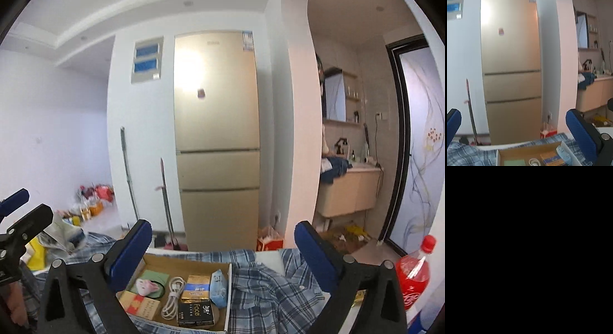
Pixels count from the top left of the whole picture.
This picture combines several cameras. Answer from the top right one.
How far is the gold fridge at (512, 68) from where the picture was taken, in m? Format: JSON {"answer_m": 1.06}
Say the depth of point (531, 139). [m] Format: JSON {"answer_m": 1.25}
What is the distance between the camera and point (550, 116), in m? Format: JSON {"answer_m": 1.59}
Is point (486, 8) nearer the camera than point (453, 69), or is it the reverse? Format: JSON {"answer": "point (486, 8)"}
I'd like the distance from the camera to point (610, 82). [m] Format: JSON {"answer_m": 1.56}
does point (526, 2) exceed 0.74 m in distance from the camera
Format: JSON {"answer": true}
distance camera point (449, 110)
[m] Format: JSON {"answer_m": 1.40}
